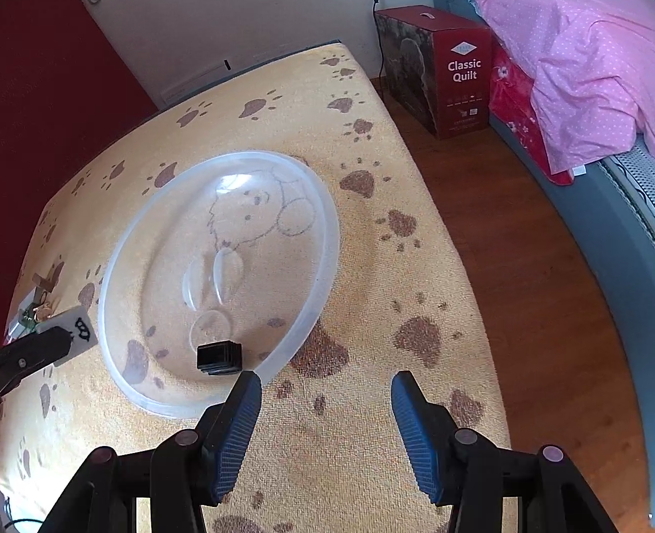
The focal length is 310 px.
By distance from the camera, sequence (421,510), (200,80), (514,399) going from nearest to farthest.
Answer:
(421,510)
(514,399)
(200,80)

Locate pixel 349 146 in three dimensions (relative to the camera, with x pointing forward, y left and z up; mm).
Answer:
(276, -21, 113)

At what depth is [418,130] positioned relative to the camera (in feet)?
4.157

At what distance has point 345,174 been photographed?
0.850 feet

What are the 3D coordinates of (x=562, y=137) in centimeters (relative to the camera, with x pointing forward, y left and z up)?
(70.7, -73.8, 43.4)

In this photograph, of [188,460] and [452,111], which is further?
[452,111]

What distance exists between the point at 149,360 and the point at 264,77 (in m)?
0.417

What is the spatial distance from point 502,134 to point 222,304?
1353mm

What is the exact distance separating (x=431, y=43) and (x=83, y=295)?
1207mm

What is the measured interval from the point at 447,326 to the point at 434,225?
76mm

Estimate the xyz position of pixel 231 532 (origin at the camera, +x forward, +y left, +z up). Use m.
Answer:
(0.143, 0.067, -0.178)

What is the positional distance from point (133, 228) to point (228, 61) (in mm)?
1471

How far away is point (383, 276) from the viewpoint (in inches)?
8.12

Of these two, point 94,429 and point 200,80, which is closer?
point 94,429

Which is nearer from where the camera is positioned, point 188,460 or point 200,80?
point 188,460

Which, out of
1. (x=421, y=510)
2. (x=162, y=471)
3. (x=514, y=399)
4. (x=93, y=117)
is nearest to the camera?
(x=162, y=471)

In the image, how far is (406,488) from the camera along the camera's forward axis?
0.456 ft

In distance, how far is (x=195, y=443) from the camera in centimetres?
6.9

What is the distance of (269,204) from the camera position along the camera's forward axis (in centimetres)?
26.5

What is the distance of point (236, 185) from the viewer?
28.9 centimetres

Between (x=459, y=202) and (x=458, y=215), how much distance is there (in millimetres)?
62

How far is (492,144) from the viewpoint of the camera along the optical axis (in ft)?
3.712

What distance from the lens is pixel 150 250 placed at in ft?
0.914
